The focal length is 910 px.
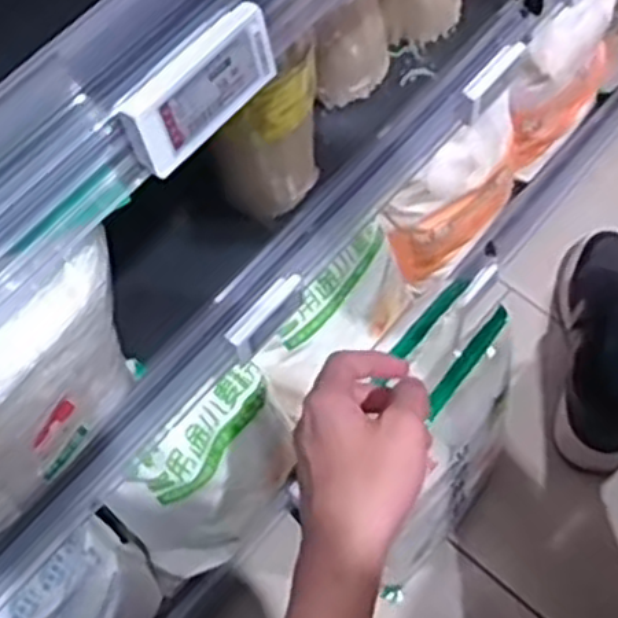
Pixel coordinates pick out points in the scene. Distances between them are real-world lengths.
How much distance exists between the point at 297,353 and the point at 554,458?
388mm

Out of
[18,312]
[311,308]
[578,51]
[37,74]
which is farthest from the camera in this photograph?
[578,51]

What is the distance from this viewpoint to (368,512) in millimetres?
470

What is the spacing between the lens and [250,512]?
77.8 cm

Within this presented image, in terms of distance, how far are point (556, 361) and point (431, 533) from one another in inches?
11.15

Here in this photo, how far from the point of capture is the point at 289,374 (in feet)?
2.65

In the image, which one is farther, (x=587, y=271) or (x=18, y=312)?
(x=587, y=271)

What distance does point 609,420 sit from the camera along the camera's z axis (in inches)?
38.95

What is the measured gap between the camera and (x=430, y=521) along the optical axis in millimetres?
918

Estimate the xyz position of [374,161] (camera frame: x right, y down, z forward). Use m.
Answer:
(0.048, -0.112, 0.695)

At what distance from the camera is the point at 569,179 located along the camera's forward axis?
1215 mm

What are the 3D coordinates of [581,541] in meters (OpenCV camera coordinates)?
(0.281, 0.243, 0.990)

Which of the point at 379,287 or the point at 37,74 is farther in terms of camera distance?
the point at 379,287

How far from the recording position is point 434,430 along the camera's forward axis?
80.8cm

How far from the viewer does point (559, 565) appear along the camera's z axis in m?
0.97

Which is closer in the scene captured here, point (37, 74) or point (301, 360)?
point (37, 74)

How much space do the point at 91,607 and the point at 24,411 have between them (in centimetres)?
39.3

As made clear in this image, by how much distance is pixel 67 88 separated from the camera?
0.34 m

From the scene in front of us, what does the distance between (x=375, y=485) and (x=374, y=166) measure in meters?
0.29

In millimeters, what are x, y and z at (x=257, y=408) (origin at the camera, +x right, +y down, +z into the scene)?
(-43, 82, 747)

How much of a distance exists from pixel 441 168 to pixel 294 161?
0.25 metres

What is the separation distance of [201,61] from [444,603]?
2.528ft

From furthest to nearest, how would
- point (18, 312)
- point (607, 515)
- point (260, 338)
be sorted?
1. point (607, 515)
2. point (260, 338)
3. point (18, 312)
